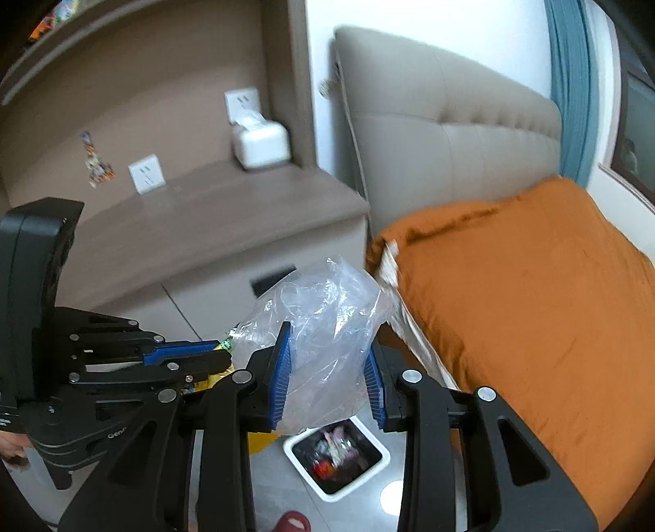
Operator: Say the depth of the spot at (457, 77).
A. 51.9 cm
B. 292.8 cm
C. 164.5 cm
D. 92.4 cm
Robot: A
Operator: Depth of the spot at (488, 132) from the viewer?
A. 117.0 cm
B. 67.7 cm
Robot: B
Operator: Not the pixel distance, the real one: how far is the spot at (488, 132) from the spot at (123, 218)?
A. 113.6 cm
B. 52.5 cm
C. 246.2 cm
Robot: A
